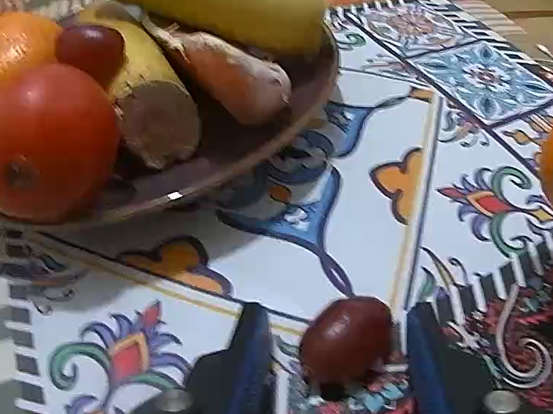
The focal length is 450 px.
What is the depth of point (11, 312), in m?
0.123
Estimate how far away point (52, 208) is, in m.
0.113
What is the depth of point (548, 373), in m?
0.122
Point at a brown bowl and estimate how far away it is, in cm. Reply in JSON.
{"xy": [294, 116], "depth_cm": 16.1}
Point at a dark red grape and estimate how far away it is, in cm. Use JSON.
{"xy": [345, 339], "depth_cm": 11.1}
